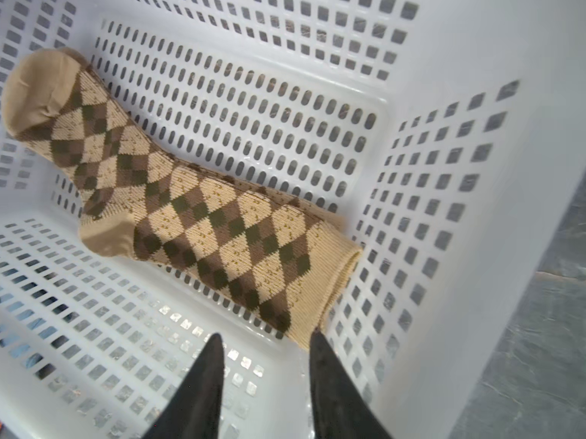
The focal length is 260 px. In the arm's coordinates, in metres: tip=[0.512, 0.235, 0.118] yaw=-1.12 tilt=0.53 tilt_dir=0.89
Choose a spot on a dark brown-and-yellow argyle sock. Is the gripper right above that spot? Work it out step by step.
Dark brown-and-yellow argyle sock: pixel (253, 241)
Spot straight below the gripper: (293, 289)
Error right in the picture ≈ -0.028 m
Error up in the picture ≈ 0.029 m
Picture right, in the arm's axes = (cos(yaw), sin(yaw)) = (cos(-1.12), sin(-1.12)) = (0.436, -0.900)
Picture up, in the arm's axes = (-sin(yaw), cos(yaw)) = (0.900, 0.436)
Move = error right × picture right + error up × picture up = -0.028 × (0.436, -0.900) + 0.029 × (0.900, 0.436) = (0.014, 0.038) m
New position = tip + move = (0.512, 0.235) + (0.014, 0.038) = (0.526, 0.273) m
Length of the move = √(0.014² + 0.038²) = 0.040 m
Lined up (within 0.02 m)? 0.040 ≥ 0.02, so no
